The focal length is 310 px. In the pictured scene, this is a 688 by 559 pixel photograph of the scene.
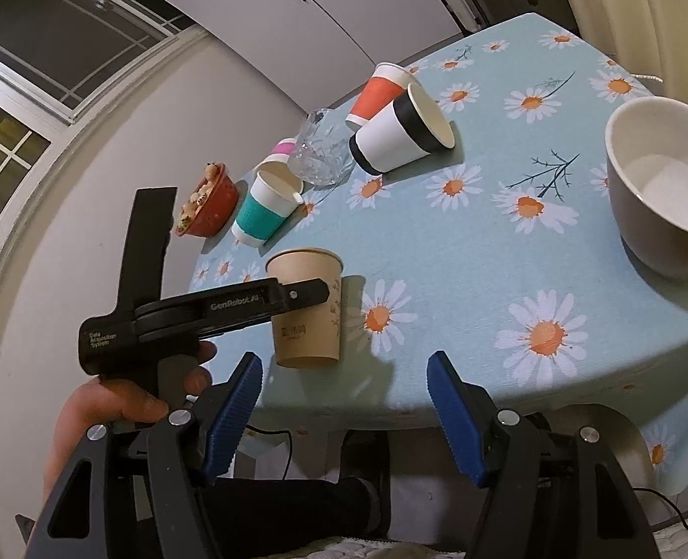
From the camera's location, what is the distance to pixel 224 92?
116.2 centimetres

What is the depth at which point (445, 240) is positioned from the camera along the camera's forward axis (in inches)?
9.19

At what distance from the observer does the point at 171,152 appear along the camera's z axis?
2.934 ft

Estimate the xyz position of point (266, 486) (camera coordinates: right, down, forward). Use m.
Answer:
(-0.123, 0.328, 0.391)

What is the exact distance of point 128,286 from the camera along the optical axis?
14.0 cm

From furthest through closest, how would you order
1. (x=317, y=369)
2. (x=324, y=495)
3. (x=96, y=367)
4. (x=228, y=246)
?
1. (x=228, y=246)
2. (x=324, y=495)
3. (x=317, y=369)
4. (x=96, y=367)

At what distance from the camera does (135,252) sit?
14.6cm

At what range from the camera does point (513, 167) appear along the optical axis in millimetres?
214

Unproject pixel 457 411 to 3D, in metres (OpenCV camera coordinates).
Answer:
(0.034, 0.040, 0.081)

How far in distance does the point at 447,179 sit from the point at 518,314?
144mm

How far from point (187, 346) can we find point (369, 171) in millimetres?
241

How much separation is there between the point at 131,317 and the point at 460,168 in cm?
27.9

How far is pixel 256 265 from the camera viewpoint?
1.384ft

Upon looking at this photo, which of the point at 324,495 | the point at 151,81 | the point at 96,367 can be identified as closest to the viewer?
the point at 96,367

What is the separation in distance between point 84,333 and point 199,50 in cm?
160.9

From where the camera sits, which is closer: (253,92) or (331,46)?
(331,46)

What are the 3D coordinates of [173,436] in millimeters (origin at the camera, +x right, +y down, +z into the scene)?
(-45, 41, 63)

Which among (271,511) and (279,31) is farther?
(279,31)

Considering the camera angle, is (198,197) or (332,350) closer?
(332,350)

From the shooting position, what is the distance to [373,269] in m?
0.27

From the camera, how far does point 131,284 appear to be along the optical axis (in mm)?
141

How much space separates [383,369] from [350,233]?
0.15 m

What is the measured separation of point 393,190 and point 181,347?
242 millimetres
